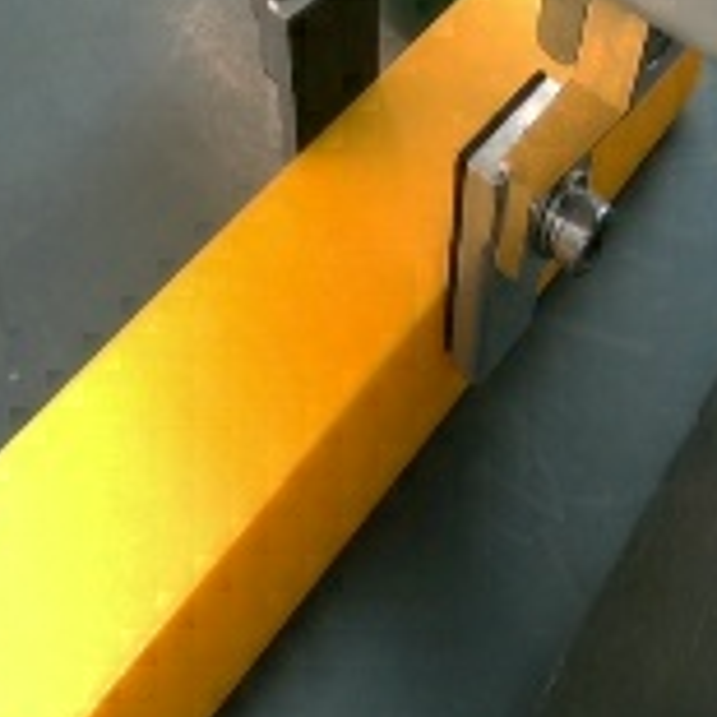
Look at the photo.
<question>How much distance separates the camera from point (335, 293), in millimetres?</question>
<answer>123 mm</answer>
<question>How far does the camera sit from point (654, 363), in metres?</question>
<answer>0.167 m</answer>
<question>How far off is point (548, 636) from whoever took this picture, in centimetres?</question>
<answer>14.1 cm</answer>
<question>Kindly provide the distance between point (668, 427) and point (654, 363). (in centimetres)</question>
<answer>1.3 cm</answer>
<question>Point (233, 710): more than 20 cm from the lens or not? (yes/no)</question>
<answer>no</answer>
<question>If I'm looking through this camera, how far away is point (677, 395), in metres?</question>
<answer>0.163 m</answer>
